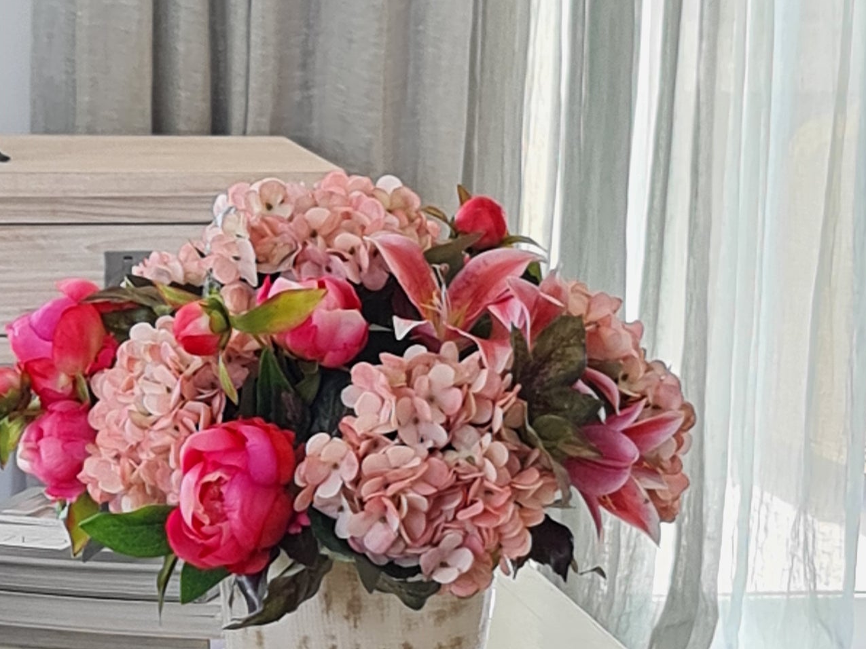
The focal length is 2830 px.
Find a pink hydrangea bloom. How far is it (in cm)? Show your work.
Pixel: (430, 467)
Edge pixels: (341, 396), (530, 549)
Size in pixels = sqrt((530 - 341)**2 + (549 - 396)**2) = 243 px
True size ~ 16.9 cm
Distance from the camera = focal length * true size / size in pixels = 2830 * 16.9 / 243 = 196.8 cm
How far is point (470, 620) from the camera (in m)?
2.155
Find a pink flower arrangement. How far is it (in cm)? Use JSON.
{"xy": [344, 399], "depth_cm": 197.9}
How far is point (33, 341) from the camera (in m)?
2.143
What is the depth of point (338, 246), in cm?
206.5
